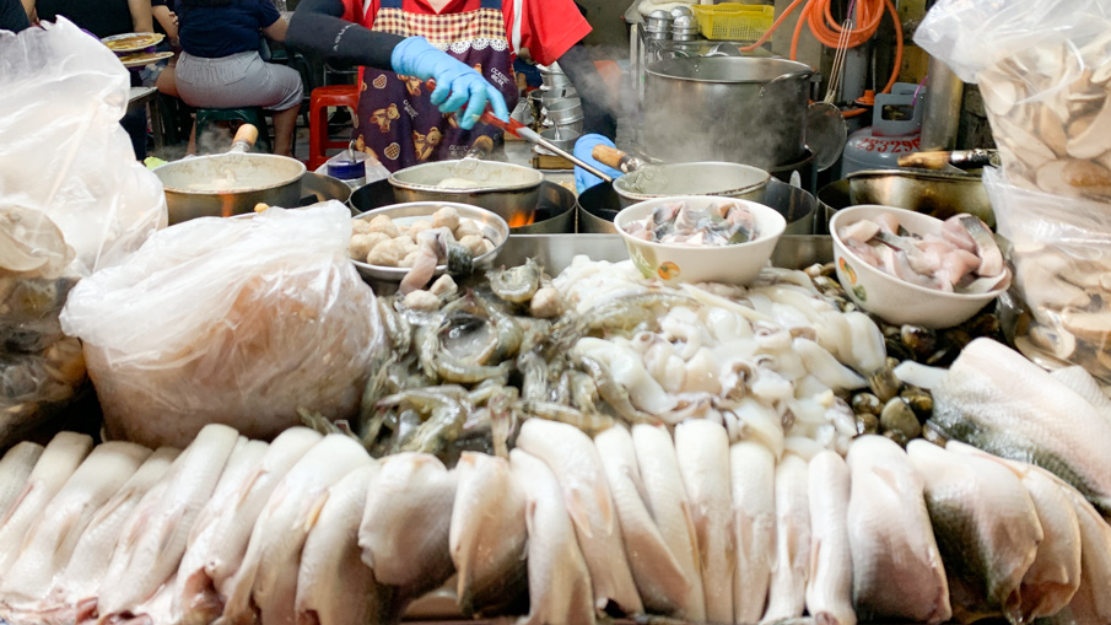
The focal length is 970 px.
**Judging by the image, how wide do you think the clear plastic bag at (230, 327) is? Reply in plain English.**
I'd say 24.5 centimetres.

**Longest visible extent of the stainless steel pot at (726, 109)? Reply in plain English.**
Approximately 24.1 centimetres.

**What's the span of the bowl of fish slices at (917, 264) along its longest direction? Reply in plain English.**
I'd guess 17.2 centimetres.

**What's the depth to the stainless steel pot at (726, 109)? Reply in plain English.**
I'd estimate 140.2 centimetres.

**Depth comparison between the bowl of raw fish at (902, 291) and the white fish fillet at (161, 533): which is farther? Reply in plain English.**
My answer is the bowl of raw fish.

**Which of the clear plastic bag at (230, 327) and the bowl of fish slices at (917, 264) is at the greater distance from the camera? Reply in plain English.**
The bowl of fish slices is the more distant one.

